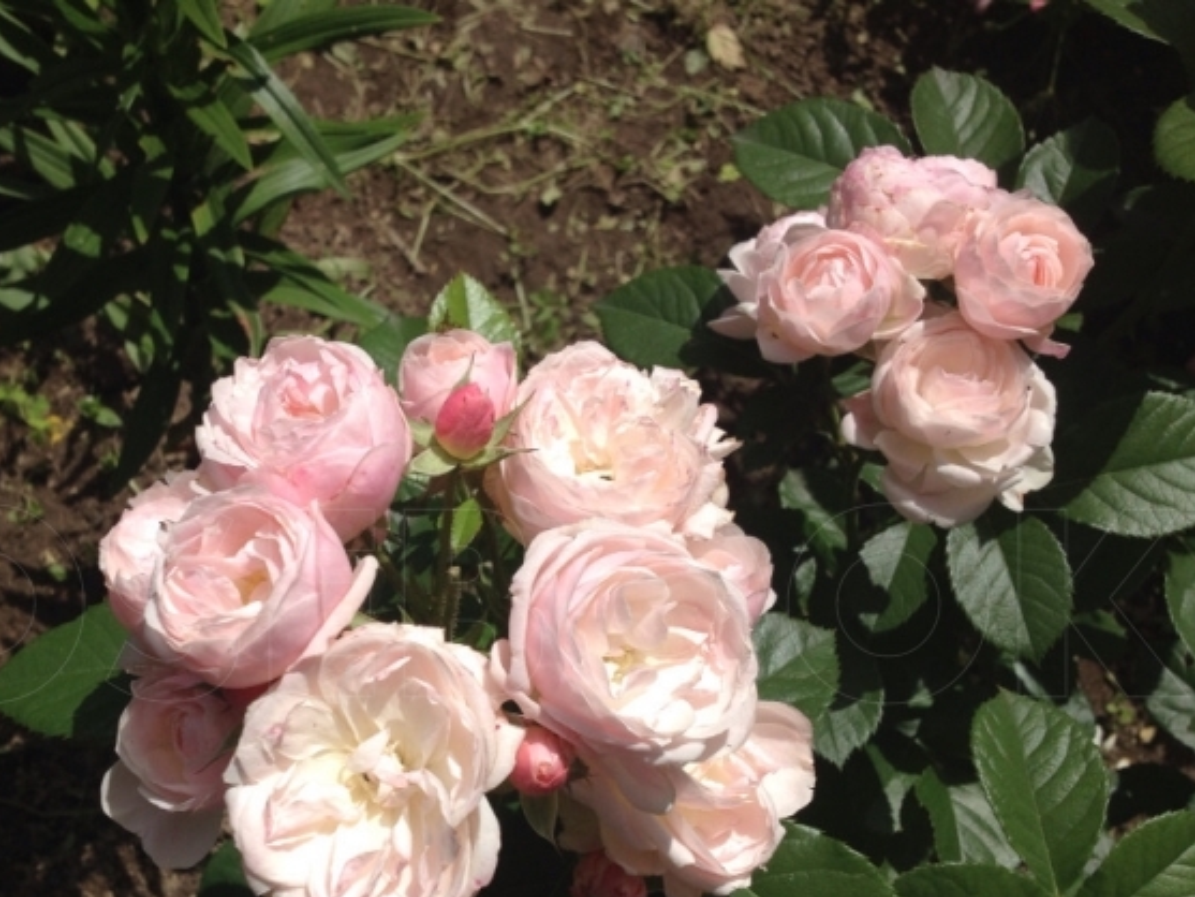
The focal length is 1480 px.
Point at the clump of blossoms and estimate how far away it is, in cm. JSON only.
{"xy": [423, 698], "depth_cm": 30.9}
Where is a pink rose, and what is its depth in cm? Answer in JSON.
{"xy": [374, 784], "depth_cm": 32.1}
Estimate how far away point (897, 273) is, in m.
0.418
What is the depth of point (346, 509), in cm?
33.7
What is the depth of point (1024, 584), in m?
0.469
